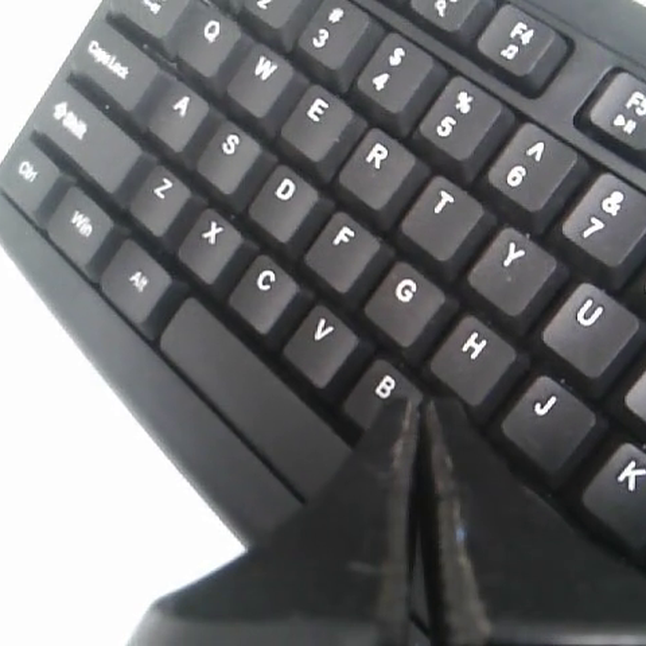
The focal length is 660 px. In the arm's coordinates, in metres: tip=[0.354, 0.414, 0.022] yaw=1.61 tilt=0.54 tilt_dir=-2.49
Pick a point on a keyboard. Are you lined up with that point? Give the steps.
Keyboard: at (295, 214)
Going straight down, the gripper lands at: (443, 467)
Gap right in the image ≈ -0.036 m
Gap up in the image ≈ 0.053 m
Image right, in the arm's axes = (cos(yaw), sin(yaw)) = (cos(1.61), sin(1.61)) = (-0.039, 0.999)
Image up, in the arm's axes = (-sin(yaw), cos(yaw)) = (-0.999, -0.039)
Move = gap right × image right + gap up × image up = -0.036 × (-0.039, 0.999) + 0.053 × (-0.999, -0.039) = (-0.052, -0.038) m
New position = tip + move = (0.354, 0.414) + (-0.052, -0.038) = (0.302, 0.376) m
Length of the move = √((-0.052)² + (-0.038)²) = 0.064 m
Lined up (within 0.02 m)? 0.064 ≥ 0.02, so no
